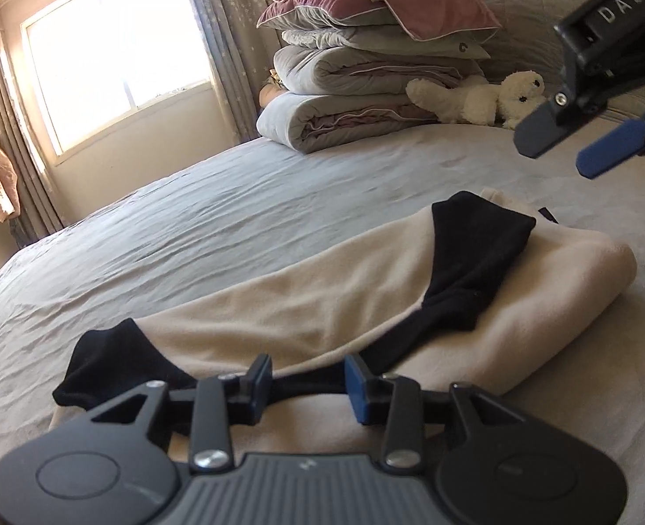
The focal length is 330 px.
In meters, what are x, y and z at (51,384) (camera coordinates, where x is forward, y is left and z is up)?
(0.216, 0.258, -0.111)

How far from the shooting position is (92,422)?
6.0cm

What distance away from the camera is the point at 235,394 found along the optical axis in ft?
0.318

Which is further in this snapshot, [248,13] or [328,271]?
[248,13]

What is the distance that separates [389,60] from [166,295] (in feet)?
2.258

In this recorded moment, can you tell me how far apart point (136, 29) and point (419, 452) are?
2.862 m

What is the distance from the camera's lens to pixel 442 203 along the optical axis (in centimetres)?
24.1

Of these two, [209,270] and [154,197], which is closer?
[209,270]

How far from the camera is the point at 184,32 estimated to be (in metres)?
1.894

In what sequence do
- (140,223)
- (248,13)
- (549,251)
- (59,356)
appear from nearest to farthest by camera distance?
(549,251) → (59,356) → (140,223) → (248,13)

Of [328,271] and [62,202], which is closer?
[328,271]

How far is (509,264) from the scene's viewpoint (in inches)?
6.67

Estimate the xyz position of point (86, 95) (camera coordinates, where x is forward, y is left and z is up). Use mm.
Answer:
(1791, 1777, 1328)

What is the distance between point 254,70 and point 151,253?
2.152 m

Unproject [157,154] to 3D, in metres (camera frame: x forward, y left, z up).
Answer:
(2.119, 1.208, 0.821)

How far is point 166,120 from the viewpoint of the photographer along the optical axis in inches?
81.45

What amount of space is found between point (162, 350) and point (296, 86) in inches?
32.64

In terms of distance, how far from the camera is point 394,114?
2.375 ft

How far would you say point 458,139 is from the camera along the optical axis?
1.696 feet

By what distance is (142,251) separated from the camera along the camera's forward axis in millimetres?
451

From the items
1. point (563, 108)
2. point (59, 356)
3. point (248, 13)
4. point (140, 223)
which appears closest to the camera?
point (563, 108)

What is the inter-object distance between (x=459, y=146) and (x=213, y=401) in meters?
0.526
